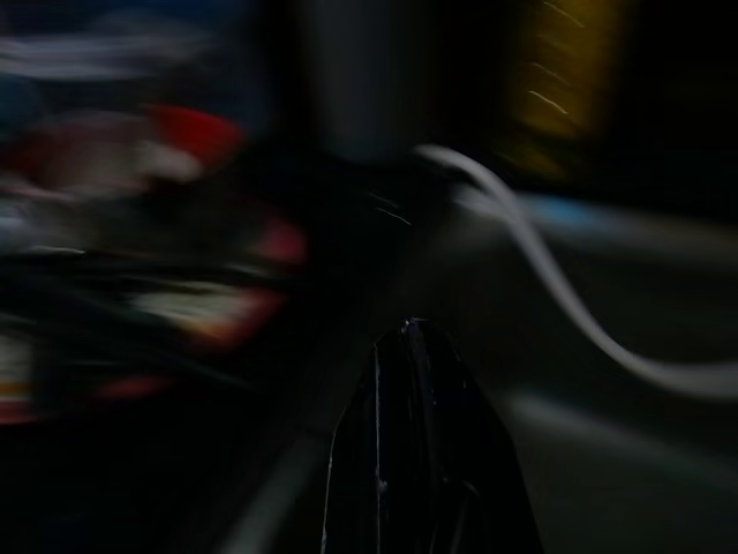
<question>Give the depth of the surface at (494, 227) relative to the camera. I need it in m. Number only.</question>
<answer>0.372</answer>
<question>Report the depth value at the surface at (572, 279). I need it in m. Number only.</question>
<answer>0.363</answer>
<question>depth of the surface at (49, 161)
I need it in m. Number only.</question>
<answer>0.282</answer>
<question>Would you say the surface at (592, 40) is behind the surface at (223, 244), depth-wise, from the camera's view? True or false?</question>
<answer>True</answer>
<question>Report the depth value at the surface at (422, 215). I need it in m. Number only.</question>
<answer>0.353</answer>
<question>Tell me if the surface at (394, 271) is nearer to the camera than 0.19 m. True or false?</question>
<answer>False</answer>
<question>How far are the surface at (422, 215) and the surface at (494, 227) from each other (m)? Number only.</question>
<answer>0.064</answer>
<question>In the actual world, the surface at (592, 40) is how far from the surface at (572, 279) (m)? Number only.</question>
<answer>0.177</answer>
